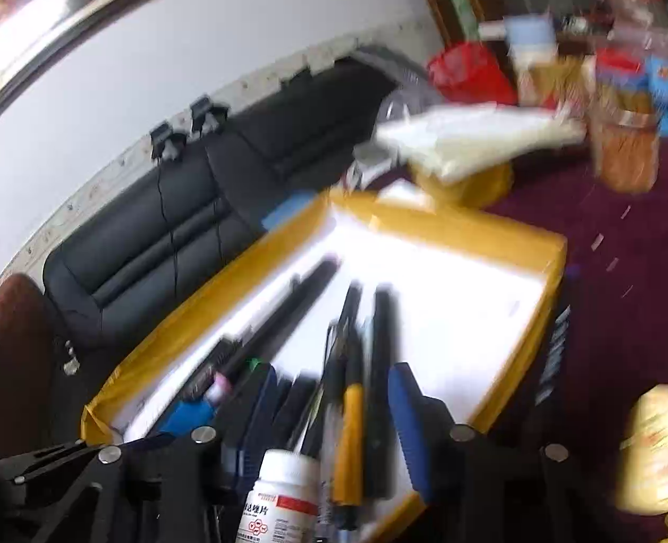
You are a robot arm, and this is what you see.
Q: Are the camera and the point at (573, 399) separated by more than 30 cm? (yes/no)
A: no
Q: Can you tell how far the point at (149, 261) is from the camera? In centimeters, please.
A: about 99.6 cm
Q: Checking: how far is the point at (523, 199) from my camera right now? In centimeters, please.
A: about 27.6 cm
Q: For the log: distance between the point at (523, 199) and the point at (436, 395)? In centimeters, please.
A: about 22.0 cm
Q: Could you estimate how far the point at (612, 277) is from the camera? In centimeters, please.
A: about 17.3 cm
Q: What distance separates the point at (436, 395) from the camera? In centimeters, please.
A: about 16.8 cm
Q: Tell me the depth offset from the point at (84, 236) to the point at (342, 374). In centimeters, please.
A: about -75.0 cm
